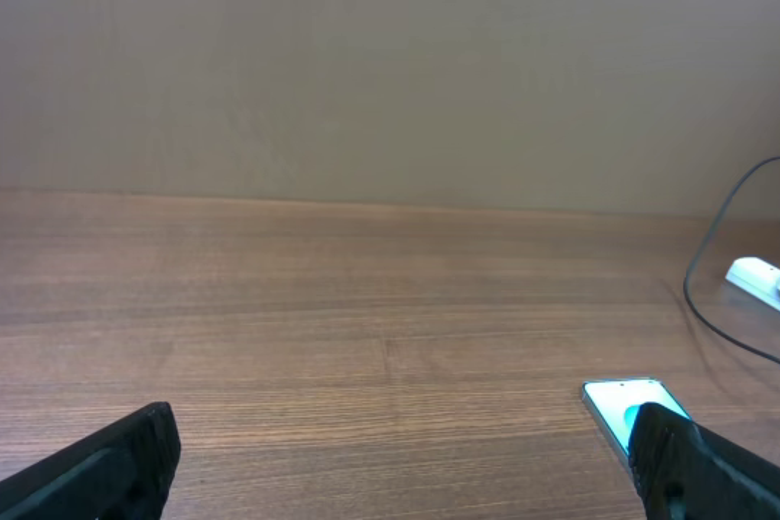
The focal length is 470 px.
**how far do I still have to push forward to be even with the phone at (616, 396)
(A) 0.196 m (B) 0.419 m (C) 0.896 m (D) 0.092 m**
A

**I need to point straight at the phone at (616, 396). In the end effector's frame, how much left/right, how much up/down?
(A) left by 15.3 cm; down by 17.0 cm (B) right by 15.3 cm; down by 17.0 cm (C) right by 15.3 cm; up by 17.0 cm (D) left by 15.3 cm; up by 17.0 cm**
B

